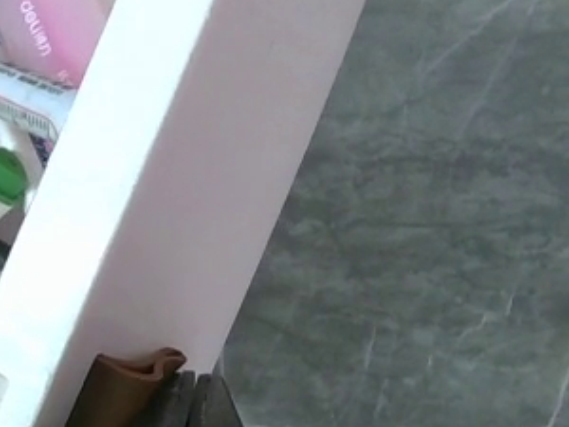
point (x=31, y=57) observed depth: 7.0 inches
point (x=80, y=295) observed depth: 4.4 inches
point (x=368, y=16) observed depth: 13.1 inches
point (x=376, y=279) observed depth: 12.4 inches
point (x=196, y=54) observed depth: 4.7 inches
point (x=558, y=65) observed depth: 12.2 inches
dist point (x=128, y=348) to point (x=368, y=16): 9.4 inches
